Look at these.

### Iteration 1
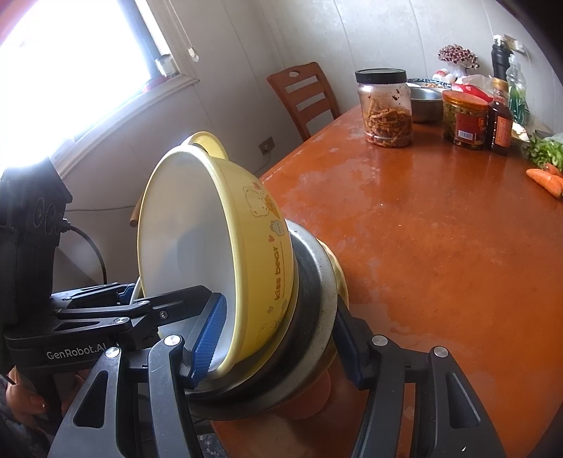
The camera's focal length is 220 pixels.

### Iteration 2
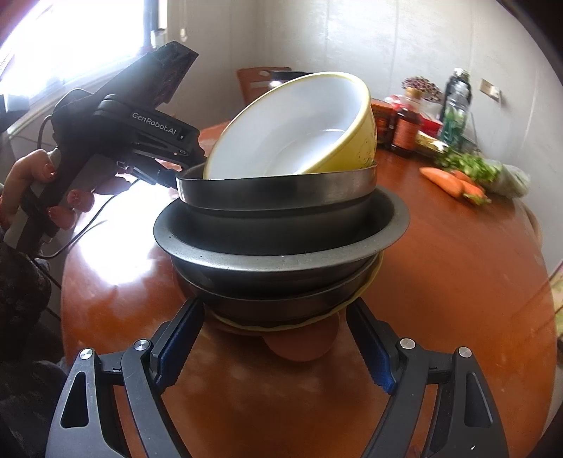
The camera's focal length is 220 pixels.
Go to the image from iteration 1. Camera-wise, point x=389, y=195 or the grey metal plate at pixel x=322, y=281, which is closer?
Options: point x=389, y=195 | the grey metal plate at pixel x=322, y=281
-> the grey metal plate at pixel x=322, y=281
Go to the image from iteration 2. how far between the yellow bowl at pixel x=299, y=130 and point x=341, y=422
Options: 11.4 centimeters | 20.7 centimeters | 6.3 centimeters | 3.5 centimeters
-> 20.7 centimeters
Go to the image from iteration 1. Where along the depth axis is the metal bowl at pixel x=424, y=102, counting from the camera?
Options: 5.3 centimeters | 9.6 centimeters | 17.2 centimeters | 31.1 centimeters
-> 31.1 centimeters
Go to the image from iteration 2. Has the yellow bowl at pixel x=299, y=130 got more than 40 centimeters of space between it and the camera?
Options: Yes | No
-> No
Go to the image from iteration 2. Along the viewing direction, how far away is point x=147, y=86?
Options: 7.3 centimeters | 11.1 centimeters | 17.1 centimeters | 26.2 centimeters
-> 11.1 centimeters
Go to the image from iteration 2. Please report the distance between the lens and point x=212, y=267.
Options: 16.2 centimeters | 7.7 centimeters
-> 7.7 centimeters
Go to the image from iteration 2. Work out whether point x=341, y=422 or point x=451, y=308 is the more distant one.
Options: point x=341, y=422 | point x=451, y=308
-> point x=451, y=308
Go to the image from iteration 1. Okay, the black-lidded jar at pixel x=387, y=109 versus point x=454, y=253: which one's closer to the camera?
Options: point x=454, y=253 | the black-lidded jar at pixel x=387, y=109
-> point x=454, y=253
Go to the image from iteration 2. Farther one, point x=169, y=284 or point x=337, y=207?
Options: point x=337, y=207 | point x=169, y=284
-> point x=169, y=284
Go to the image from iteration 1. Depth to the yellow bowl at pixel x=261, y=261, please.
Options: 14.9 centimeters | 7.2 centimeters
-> 7.2 centimeters
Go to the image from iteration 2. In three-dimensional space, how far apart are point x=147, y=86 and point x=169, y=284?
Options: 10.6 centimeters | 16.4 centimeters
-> 16.4 centimeters
